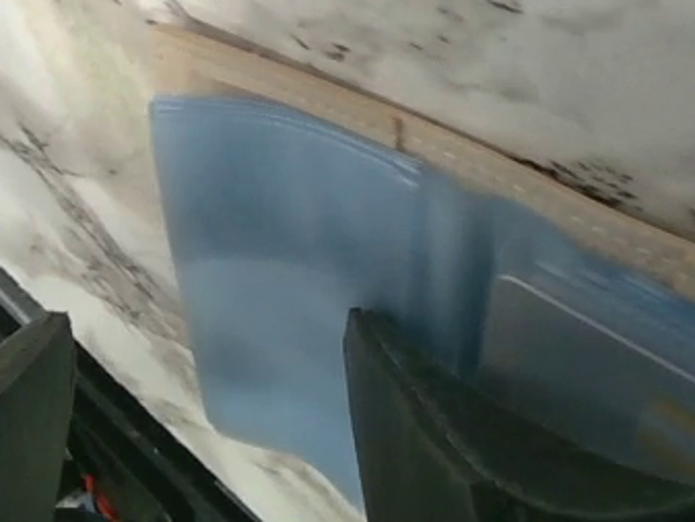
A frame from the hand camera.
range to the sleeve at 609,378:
10.7 cm
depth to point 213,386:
19.5 cm
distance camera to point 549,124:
10.6 cm
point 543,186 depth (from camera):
11.1 cm
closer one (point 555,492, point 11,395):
point 555,492
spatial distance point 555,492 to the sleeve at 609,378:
4.1 cm
